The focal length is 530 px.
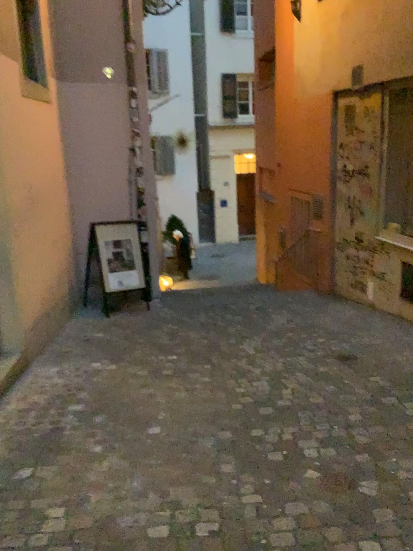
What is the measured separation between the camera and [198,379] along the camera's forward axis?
167 inches

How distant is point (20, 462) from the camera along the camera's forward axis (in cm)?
299

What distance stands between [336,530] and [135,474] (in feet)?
3.46

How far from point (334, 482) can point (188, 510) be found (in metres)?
0.72

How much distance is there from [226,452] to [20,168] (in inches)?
116

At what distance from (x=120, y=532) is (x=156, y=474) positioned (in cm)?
49

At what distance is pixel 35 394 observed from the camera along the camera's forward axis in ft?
13.2

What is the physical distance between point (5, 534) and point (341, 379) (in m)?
2.55

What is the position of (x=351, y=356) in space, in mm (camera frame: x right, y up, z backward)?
(1224, -685, -4522)

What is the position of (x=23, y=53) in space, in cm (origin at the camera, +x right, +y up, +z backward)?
(-162, 196, -467)

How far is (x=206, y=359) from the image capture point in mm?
4715

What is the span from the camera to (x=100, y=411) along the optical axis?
3.65 m

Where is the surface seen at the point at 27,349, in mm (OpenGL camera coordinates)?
(-1523, -629, -4598)

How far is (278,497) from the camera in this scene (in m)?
2.52

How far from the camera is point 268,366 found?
175 inches

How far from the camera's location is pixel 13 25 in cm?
444

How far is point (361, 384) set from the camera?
3.89 meters
